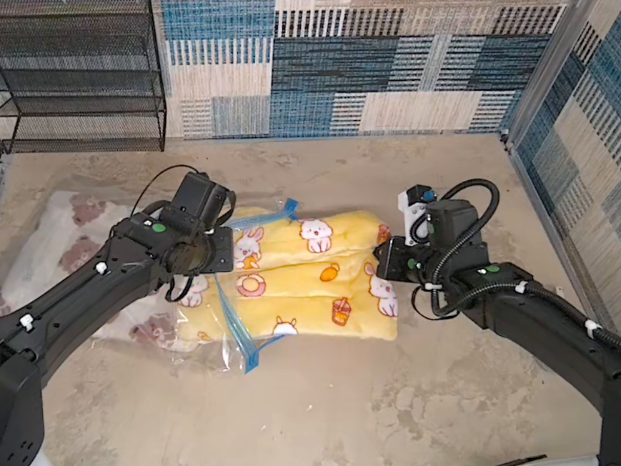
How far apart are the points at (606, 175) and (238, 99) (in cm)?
71.1
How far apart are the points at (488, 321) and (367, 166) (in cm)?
60.1
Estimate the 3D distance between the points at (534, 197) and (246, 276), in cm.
70.0
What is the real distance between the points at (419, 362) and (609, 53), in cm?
63.2
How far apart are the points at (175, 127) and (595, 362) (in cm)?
92.2
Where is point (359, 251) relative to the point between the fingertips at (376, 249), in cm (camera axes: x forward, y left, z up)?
-0.5, 3.0, -0.3
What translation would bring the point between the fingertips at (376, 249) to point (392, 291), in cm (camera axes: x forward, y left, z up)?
-2.9, -1.8, -6.6
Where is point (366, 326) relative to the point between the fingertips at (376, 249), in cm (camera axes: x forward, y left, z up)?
-4.1, 2.7, -12.1
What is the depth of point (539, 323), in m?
0.560
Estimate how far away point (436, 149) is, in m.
1.219
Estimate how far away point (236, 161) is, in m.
1.204
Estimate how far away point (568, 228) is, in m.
1.080
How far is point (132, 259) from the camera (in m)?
0.573
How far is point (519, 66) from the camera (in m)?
1.126
